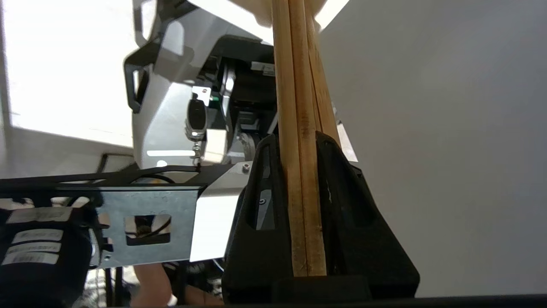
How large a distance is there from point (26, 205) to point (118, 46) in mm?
612

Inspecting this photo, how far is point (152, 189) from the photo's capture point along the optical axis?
31.6 centimetres

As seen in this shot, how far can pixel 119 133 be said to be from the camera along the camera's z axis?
1.027 m

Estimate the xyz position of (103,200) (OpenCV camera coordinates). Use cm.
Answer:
(-19.0, 4.9, 30.8)

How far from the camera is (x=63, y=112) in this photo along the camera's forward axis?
0.916 meters

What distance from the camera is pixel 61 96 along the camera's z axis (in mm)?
863

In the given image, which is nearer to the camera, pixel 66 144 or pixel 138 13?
pixel 138 13

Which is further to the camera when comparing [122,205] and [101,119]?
[101,119]

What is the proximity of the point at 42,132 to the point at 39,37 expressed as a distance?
39.9cm

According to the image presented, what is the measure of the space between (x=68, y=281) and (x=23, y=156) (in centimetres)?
108.3

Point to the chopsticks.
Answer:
(299, 128)

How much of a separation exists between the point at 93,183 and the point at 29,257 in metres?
0.085

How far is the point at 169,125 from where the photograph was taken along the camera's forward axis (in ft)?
2.159

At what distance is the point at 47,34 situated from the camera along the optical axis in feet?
2.316

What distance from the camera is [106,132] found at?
1.016 metres

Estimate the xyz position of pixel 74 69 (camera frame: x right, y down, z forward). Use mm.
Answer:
(-573, -255, 795)

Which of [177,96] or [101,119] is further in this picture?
[101,119]

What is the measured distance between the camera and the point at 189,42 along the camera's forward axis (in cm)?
50.1
